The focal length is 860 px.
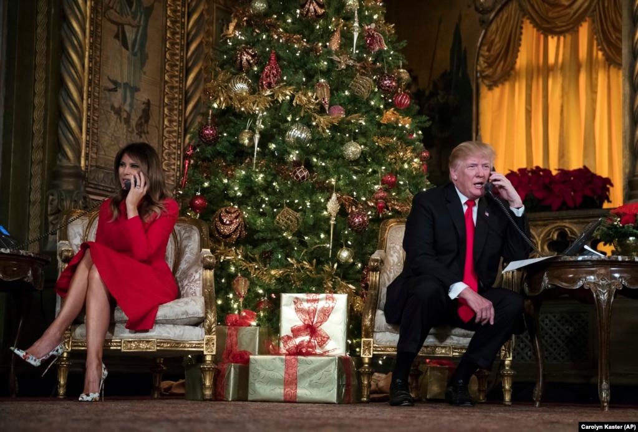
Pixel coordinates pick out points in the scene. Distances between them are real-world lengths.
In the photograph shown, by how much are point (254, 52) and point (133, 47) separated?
1457 millimetres

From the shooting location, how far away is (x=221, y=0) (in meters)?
7.46

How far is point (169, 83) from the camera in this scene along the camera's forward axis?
7.10 m

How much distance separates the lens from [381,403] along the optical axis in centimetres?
433

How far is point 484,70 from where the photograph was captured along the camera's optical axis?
8.74m

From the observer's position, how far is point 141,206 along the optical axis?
4.40m

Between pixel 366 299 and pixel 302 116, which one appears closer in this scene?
pixel 366 299

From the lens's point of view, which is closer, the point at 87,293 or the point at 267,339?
the point at 87,293

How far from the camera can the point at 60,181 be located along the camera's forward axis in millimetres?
5953

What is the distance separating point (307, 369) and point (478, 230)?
108cm

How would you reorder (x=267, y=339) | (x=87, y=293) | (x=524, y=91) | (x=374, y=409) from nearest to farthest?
(x=374, y=409) → (x=87, y=293) → (x=267, y=339) → (x=524, y=91)

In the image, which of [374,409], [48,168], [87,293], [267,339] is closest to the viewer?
[374,409]

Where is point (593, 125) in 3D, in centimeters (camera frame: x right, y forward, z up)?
(260, 813, 86)

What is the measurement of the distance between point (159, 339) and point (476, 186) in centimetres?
171

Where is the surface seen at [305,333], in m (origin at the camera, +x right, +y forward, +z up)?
(-0.07, 4.48, -0.61)

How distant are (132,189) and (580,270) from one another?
2.20m

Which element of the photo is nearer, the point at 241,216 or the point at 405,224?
the point at 405,224

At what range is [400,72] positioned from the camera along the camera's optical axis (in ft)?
19.8

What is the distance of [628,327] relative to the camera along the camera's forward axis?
5.42 meters

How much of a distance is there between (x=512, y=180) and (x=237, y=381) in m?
3.32

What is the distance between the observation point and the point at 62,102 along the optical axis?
6.08 metres

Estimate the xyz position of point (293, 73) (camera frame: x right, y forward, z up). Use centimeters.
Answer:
(-17, 578, 96)

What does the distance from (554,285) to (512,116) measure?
4896 millimetres
